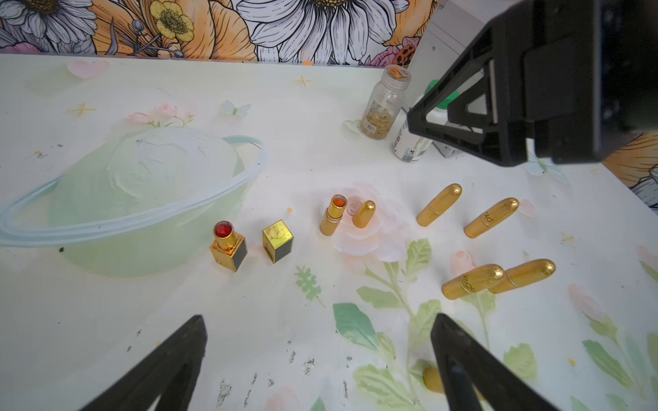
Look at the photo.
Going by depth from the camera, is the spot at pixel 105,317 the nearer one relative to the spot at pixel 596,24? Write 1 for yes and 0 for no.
0

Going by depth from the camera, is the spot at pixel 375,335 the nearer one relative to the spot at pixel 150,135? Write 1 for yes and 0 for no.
1

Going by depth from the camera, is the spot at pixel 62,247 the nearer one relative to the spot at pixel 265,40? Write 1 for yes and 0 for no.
1

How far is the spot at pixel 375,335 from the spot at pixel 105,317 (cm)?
about 24.4cm

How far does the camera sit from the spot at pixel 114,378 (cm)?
about 18.0cm

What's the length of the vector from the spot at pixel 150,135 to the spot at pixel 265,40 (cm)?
about 28.5cm

